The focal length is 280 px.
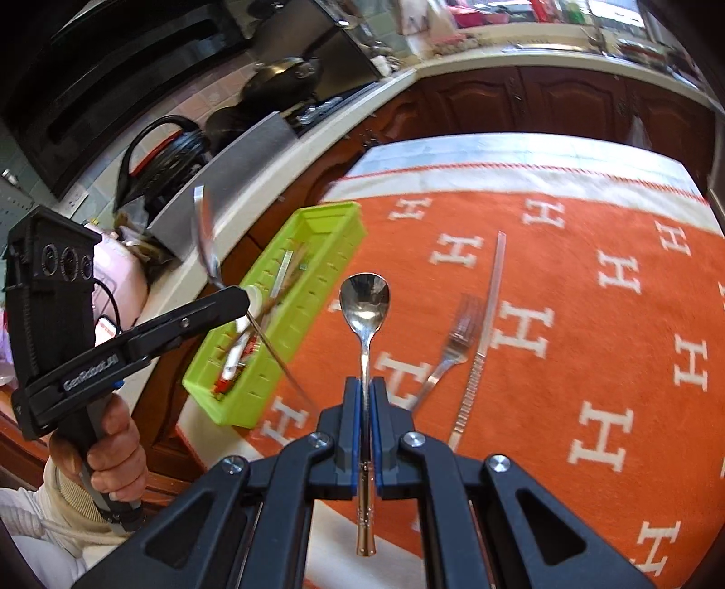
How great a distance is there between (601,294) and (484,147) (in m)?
0.330

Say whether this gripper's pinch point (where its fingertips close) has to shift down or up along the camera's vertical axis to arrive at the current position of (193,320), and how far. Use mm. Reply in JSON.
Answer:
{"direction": "up", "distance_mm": 32}

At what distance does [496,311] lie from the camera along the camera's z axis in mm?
218

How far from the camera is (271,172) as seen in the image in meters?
0.440

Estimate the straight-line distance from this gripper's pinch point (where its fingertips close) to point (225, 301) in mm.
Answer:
92

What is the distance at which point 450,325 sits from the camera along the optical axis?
0.231 metres

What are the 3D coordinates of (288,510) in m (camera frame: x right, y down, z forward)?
(-0.018, 0.047, 0.051)

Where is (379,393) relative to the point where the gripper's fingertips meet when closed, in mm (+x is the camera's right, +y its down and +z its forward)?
(5, -5, -23)

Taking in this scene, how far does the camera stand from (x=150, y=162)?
39.2 centimetres

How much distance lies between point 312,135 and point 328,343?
45.6cm

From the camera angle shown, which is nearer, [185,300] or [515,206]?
[515,206]

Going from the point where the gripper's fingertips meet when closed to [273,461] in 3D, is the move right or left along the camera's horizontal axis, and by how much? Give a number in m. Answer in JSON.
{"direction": "left", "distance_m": 0.028}

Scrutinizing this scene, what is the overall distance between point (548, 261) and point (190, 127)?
2.344ft

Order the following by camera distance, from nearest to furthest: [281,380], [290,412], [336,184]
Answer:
1. [290,412]
2. [281,380]
3. [336,184]

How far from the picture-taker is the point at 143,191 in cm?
39.0

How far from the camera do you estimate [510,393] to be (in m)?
0.176

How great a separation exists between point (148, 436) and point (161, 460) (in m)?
0.062

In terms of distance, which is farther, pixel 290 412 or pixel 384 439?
pixel 290 412

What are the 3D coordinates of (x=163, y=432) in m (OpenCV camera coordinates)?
(-0.359, 0.215, 0.367)

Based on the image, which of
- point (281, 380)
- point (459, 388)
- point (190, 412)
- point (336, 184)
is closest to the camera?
point (459, 388)

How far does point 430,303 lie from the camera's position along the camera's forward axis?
25.3 centimetres

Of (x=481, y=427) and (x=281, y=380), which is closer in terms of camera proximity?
(x=481, y=427)

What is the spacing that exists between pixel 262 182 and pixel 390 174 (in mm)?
223

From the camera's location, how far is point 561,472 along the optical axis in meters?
0.126

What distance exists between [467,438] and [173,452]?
1.677 ft

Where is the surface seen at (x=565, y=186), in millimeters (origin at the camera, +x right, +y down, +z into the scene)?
(251, -157, 251)

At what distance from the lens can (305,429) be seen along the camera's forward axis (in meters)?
0.235
